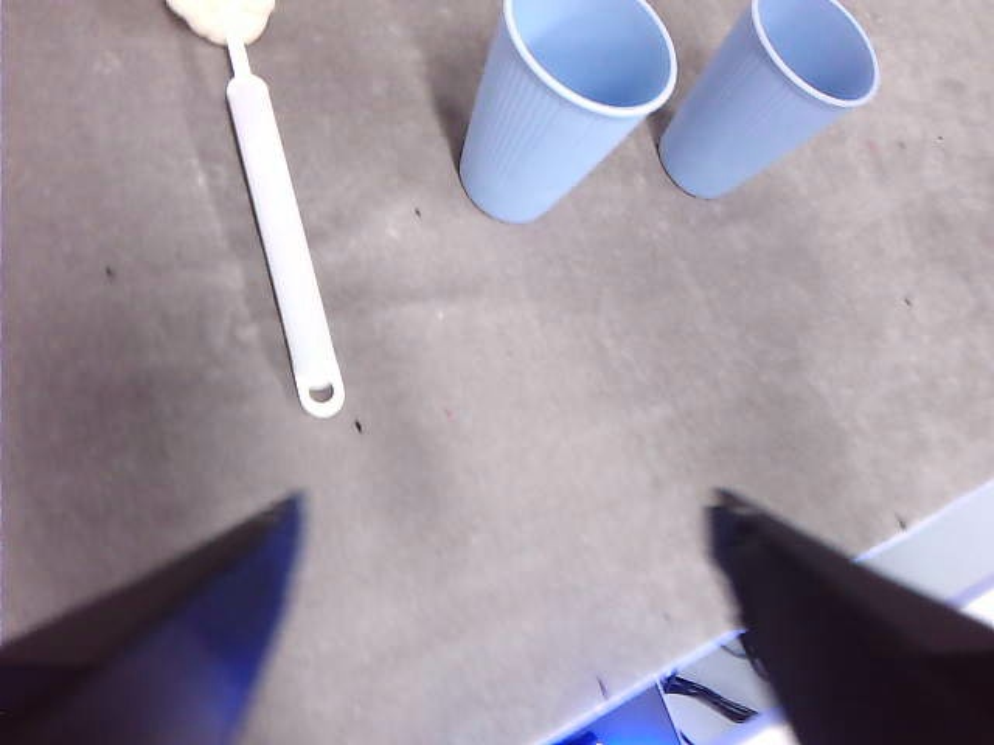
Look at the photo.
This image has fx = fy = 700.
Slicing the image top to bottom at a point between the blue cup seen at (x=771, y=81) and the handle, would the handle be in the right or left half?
left
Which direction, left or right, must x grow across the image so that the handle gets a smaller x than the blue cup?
right
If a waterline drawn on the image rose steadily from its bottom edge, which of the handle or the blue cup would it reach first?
the handle
